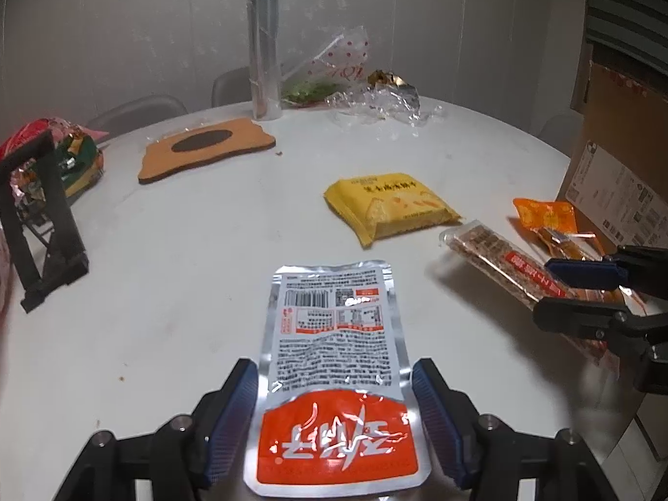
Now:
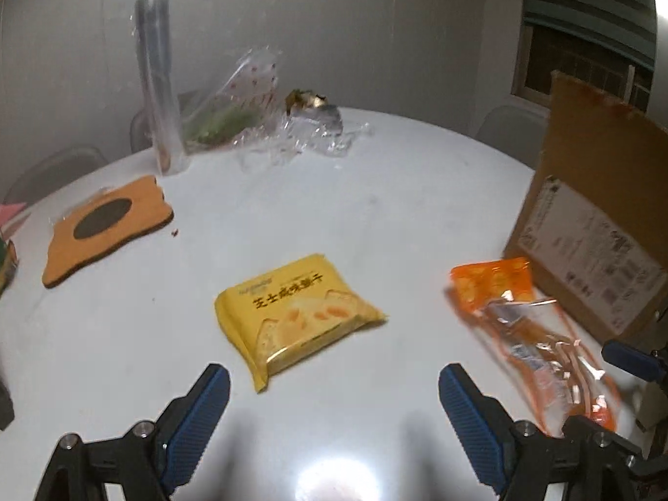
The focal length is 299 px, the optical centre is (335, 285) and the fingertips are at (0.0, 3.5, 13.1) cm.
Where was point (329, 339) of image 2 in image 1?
[423, 221]
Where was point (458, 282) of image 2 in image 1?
[519, 209]
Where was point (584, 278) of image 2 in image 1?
[617, 225]
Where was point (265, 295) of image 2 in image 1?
[373, 186]
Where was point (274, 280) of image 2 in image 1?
[379, 179]
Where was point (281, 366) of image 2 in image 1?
[385, 232]
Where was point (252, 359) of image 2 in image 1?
[361, 223]
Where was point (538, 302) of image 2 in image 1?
[580, 235]
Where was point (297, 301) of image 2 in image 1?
[399, 193]
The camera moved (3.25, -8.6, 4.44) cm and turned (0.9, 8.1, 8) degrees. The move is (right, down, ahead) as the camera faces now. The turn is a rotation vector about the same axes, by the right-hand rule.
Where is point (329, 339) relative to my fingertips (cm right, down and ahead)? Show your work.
Same point in image 1: (423, 221)
Lens distortion: small
Corrected for the turn = (423, 221) rotated by (-0.9, -8.1, -8) degrees = (370, 219)
Shift in y = 219 - 339 = -120 px
Pixels from centre = 219 - 285 = -66 px
Depth = (focal length * move down - pixels from centre * move ahead) / shift = (299 * (-8.6) - (-66) * 4.44) / (-120) = (-2571.4 - (-293.04)) / (-120) = -2278.36 / (-120) = 19.0 cm
Right of the camera = (x - centre x) * depth / focal length = (329 - 335) * 19.0 / 299 = -0.4 cm
Down from the camera = (y - centre y) * depth / focal length = (339 - 285) * 19.0 / 299 = 3.4 cm
Offset = (right, down, depth) - fingertips = (-0.4, 3.4, 19.0) - (0.0, 3.5, 13.1) = (-0.4, -0.1, 5.9) cm
Between the fingers? no
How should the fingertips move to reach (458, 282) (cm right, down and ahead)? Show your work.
Same point in image 1: (519, 209)
Lens distortion: too large to triangulate
Estimated depth ≈ 20.8 cm
Right of the camera ≈ 9.1 cm
Down from the camera ≈ -0.2 cm
Offset = (right, down, depth) - fingertips = (9.1, -0.2, 20.8) - (0.0, 3.5, 13.1) = (9.1, -3.7, 7.7) cm
Between the fingers? no
